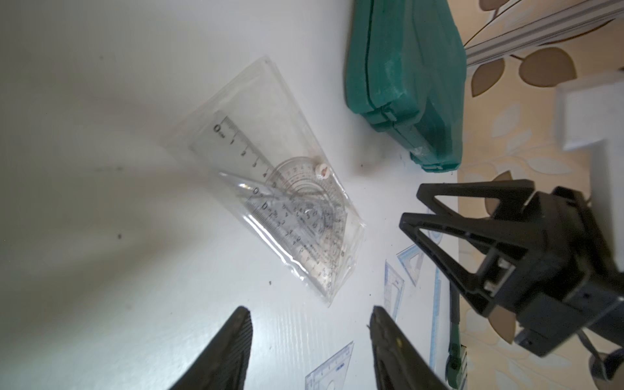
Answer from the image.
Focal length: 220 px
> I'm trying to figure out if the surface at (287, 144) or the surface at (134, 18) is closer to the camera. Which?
The surface at (134, 18).
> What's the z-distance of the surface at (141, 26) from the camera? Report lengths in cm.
10.5 cm.
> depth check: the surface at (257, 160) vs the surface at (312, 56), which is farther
The surface at (312, 56).
